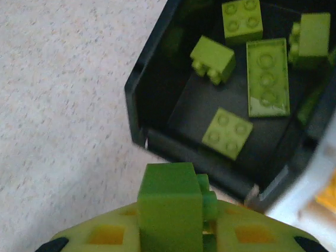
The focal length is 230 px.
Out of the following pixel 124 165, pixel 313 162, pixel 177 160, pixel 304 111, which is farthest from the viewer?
pixel 124 165

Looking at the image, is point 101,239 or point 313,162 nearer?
point 101,239

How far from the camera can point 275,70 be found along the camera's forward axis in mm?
190

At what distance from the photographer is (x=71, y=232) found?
66mm

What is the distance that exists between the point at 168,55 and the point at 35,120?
202 mm

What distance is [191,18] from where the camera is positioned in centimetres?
17.6

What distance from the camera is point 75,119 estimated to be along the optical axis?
266mm

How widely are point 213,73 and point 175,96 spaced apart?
0.04 m

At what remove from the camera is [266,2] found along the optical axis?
20.6 centimetres

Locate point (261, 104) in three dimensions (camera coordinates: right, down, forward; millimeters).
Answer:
(78, -18, 191)

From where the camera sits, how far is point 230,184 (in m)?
0.17

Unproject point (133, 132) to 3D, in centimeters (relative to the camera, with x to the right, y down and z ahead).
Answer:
(-2.8, 0.5, 19.0)

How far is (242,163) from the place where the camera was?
19.8 centimetres

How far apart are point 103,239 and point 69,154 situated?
0.693ft

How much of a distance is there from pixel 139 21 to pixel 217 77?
11.8cm

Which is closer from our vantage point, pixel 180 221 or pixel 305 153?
pixel 180 221

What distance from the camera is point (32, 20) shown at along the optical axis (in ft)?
1.01
